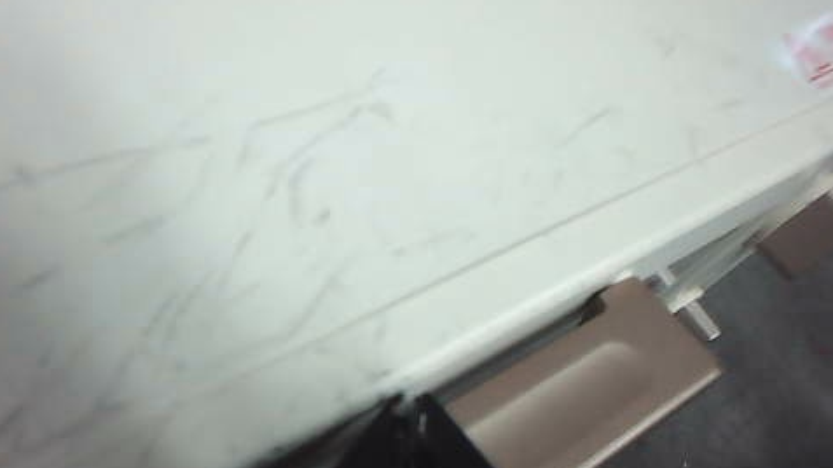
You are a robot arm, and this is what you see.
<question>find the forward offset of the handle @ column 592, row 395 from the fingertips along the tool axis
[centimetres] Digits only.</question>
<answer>1.5</answer>
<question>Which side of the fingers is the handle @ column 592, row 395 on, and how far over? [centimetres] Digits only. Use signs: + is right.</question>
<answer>+3.4</answer>
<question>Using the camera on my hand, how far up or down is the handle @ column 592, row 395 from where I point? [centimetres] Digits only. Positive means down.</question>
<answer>+1.0</answer>
